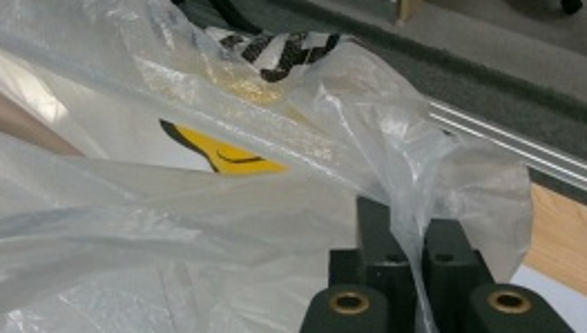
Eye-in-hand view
**Question:** Estimate how far from the lens the surface at [576, 217] is.
**Answer:** It's roughly 395 mm from the lens.

**Question:** Report the depth value at the surface at [414, 197].
**Answer:** That's 103 mm.

**Question:** Which has more distance from the camera: the surface at [405, 302] or the surface at [552, 255]?
**Answer:** That would be the surface at [552, 255].

**Question:** What is the distance between the camera and the surface at [447, 54]?
**Answer:** It's about 1439 mm away.

**Question:** distance from camera to the surface at [568, 94]?
**Answer:** Estimated at 1281 mm.

**Question:** The surface at [315, 331] is how far from the camera?
**Answer:** About 63 mm from the camera.

